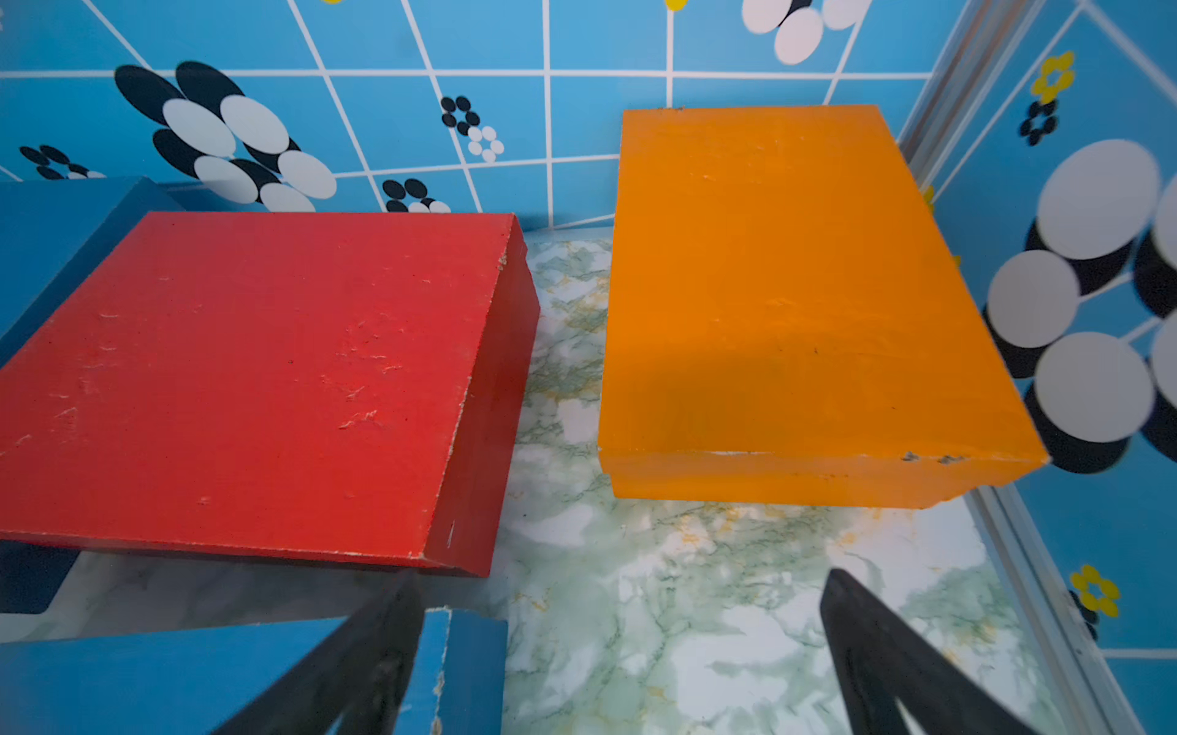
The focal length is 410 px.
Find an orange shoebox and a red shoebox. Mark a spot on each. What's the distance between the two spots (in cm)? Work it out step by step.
Orange shoebox: at (807, 378), depth ≈ 25.6 cm
Red shoebox: at (263, 394), depth ≈ 26.3 cm
Offset across the image ≈ 34.4 cm
Depth offset = 26.3 - 25.6 = 0.7 cm
Distance = sqrt(offset across the image^2 + depth offset^2) = sqrt(34.4^2 + 0.7^2) = 34.4 cm
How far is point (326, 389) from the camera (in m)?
0.26
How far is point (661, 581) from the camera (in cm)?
30.6
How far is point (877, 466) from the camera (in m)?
0.24
